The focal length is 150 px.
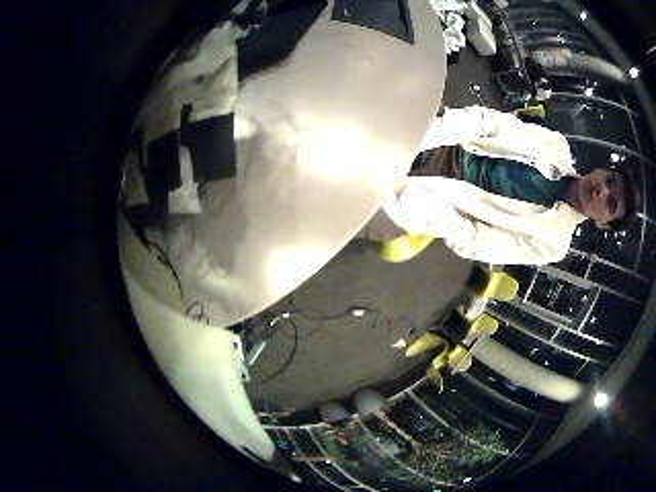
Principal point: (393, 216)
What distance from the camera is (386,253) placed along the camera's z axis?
27.38 inches

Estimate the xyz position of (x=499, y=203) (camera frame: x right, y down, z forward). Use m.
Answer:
(0.312, -0.037, 0.399)

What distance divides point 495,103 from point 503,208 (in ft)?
8.64

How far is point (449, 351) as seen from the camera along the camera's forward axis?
204.7 centimetres

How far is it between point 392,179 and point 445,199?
0.981 feet

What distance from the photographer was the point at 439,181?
0.44 meters

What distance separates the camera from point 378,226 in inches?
18.25

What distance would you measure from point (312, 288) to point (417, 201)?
0.92 meters

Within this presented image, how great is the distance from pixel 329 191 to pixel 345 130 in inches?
2.64

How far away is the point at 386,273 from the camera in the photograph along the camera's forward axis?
4.054 feet

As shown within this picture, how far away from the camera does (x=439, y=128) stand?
443 millimetres

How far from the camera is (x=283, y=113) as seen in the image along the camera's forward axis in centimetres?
10.5

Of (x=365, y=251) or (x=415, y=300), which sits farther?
(x=415, y=300)

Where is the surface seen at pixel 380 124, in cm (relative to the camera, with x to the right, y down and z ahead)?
(-1.6, -11.0, 16.5)

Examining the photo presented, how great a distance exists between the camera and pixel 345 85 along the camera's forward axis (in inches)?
5.10

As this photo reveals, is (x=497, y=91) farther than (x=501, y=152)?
Yes

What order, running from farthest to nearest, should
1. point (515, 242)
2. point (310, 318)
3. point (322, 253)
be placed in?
point (310, 318) → point (515, 242) → point (322, 253)

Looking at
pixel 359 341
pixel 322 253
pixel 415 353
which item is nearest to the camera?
pixel 322 253

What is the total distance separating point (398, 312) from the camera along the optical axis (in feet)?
4.78

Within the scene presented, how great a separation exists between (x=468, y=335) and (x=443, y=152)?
3.25 metres

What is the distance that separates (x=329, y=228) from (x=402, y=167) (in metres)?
0.12

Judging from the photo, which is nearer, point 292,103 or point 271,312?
point 292,103

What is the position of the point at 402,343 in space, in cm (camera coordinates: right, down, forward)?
(11.9, 164.0, 163.2)
